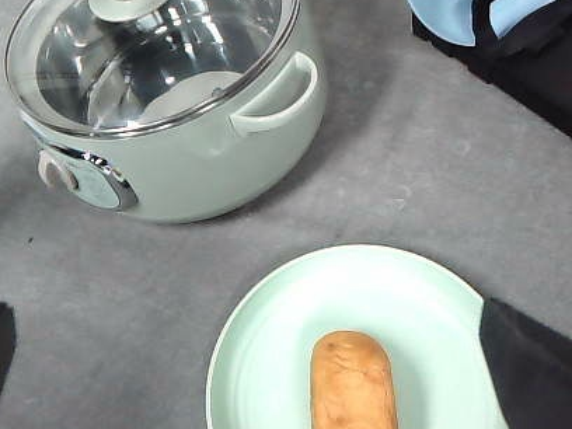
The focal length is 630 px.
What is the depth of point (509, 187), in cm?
48.5
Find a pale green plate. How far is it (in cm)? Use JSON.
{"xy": [386, 293], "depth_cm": 45.3}
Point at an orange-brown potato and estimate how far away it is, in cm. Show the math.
Position in the image: (352, 389)
Edges: (311, 411), (394, 406)
Apparent size = sqrt((394 - 311)^2 + (411 - 406)^2) = 83 px
Real size: about 4.9 cm
Distance from the camera = focal length * real size / apparent size = 630 * 4.9 / 83 = 37.2 cm
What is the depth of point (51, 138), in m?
0.464
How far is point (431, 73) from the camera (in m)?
0.567
